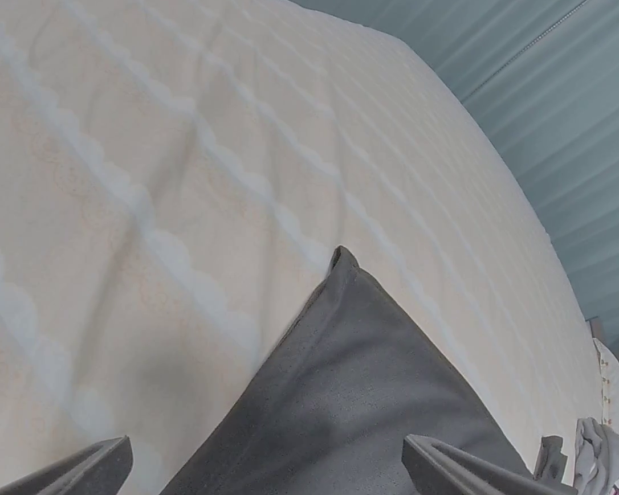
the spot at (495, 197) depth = 59.8 centimeters
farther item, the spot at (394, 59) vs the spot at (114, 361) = the spot at (394, 59)
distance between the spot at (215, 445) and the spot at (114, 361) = 5.6 centimeters
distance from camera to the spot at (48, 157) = 12.2 centimeters
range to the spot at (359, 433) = 14.7 centimeters
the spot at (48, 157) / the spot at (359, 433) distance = 23.1 centimeters
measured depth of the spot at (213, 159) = 18.5 centimeters
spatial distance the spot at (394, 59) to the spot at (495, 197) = 41.9 centimeters
